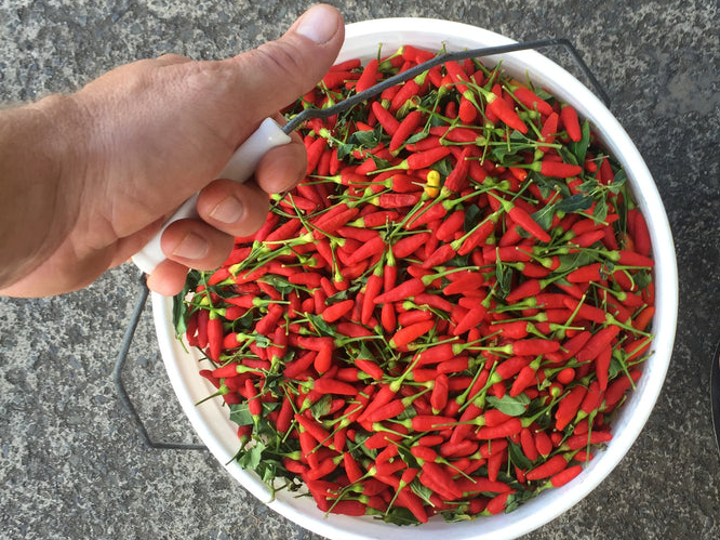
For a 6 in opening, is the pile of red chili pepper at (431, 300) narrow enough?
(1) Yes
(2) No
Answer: (2)
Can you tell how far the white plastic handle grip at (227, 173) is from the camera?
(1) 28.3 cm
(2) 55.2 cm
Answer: (2)
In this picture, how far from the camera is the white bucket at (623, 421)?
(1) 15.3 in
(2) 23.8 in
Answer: (2)
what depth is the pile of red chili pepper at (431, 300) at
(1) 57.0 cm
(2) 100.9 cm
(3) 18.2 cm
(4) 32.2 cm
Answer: (1)
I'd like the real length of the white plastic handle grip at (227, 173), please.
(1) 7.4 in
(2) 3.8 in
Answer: (2)
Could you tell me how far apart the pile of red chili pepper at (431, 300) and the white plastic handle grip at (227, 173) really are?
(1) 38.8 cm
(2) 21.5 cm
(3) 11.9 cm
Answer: (3)
